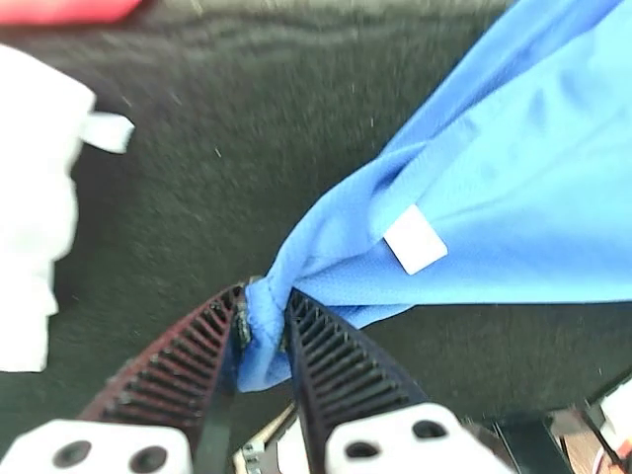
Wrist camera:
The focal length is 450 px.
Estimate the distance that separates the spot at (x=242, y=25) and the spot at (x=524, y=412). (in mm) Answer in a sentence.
That's roughly 279 millimeters.

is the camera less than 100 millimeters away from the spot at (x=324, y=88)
no

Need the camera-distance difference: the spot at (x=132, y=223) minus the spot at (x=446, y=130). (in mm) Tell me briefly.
Close to 41 millimeters.

